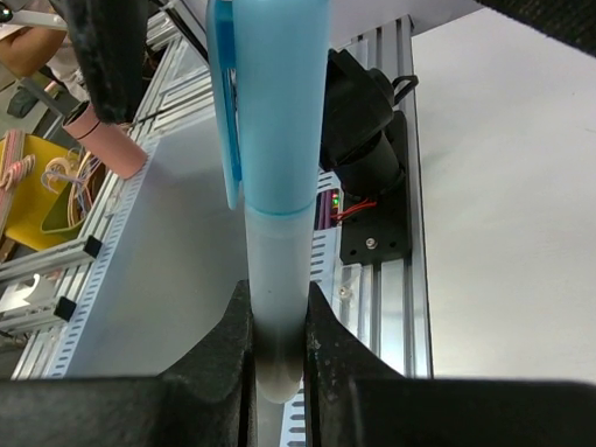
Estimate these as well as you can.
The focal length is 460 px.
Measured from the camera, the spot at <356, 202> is 19 inches away.
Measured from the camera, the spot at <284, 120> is 3 inches away.
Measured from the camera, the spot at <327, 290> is 18 inches away.
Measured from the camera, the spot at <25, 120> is 172 inches away.
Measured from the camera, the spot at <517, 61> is 20 inches away.
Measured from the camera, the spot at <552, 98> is 18 inches away.
